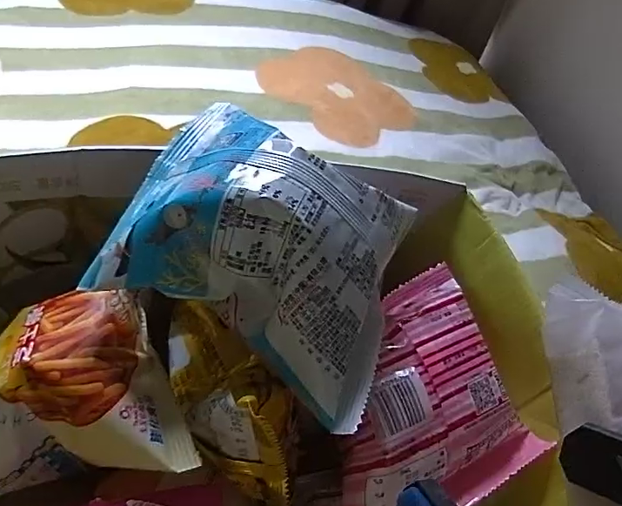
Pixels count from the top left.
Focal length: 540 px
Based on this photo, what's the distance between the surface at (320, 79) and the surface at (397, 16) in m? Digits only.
0.580

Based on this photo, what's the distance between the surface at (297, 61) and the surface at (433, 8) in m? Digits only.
0.656

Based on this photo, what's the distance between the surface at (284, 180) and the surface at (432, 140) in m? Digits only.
0.838

